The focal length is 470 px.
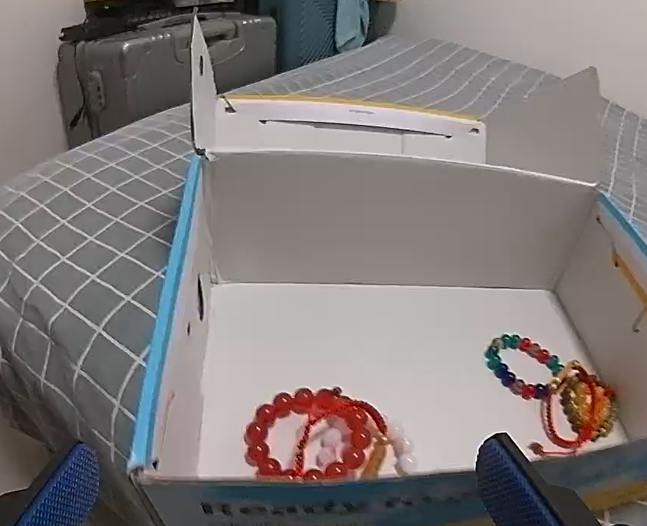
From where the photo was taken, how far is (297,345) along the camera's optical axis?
1.123 feet

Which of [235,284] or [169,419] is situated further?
[235,284]

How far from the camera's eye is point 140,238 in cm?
42.6

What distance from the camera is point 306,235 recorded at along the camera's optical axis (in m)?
0.366

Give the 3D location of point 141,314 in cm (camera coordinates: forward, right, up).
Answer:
(34.8, -14.2, -3.9)

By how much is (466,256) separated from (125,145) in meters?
0.462

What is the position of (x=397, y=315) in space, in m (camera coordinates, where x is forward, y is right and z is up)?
(0.378, 0.060, -0.042)

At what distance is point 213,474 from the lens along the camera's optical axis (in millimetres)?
255

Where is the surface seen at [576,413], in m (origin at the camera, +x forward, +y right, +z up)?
(0.309, 0.195, -0.108)

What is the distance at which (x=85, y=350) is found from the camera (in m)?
0.329

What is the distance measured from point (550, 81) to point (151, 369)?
1299 millimetres

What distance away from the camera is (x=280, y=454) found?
271 mm

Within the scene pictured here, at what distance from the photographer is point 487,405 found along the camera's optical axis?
316 millimetres

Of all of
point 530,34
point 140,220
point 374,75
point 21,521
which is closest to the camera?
point 21,521

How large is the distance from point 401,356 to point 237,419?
0.429ft

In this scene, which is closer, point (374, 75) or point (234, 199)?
point (234, 199)

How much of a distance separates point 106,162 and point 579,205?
530mm

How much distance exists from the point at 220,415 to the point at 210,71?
32.0 centimetres

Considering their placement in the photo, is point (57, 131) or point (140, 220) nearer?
point (140, 220)

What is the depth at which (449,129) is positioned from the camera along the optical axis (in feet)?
1.912

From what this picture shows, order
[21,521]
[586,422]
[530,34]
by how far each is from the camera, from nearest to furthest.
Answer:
[21,521] < [586,422] < [530,34]

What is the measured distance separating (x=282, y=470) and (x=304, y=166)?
0.204 m

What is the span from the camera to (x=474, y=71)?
1131 mm
